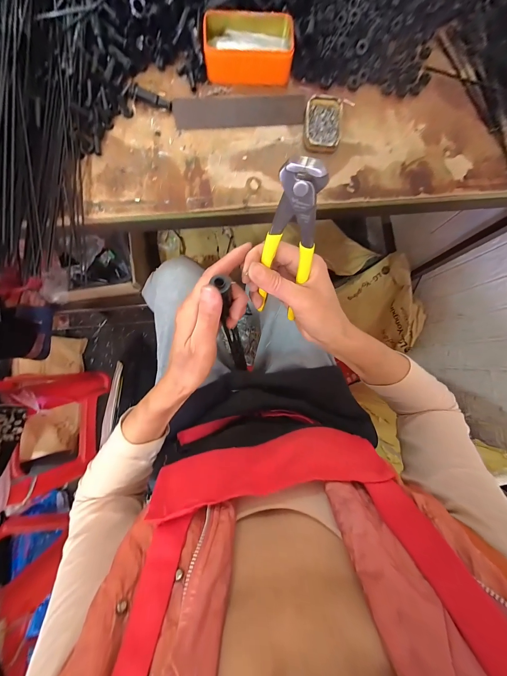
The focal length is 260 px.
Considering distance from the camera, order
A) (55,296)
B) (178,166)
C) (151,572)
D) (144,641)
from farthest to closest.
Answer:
1. (55,296)
2. (178,166)
3. (151,572)
4. (144,641)

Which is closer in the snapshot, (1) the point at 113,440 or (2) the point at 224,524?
(2) the point at 224,524

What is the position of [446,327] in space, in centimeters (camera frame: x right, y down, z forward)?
(59.6, -3.3, 79.9)

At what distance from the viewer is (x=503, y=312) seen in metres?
0.630

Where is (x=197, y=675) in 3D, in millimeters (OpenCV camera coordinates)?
(-30, 181, 139)

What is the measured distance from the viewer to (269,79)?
1.457 ft

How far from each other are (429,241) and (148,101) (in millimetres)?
838

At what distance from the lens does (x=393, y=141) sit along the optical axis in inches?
17.81

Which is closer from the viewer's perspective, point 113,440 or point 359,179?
point 113,440

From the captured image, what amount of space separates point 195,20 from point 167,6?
43 mm

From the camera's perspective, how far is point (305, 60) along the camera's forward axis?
446 mm

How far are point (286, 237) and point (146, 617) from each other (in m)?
0.855

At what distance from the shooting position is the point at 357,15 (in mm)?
426

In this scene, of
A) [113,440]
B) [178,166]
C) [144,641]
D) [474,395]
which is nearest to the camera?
[144,641]

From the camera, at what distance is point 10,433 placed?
60.7 centimetres

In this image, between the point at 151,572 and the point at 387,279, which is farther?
the point at 387,279

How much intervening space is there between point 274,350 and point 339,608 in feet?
1.248

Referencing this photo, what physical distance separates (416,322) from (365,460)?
76.2 centimetres

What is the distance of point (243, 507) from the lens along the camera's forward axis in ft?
0.790

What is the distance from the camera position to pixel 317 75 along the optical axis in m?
0.445

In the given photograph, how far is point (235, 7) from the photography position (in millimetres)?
413

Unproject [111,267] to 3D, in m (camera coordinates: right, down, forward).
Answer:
(-0.517, -0.255, 0.943)

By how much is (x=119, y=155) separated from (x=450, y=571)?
24.40 inches
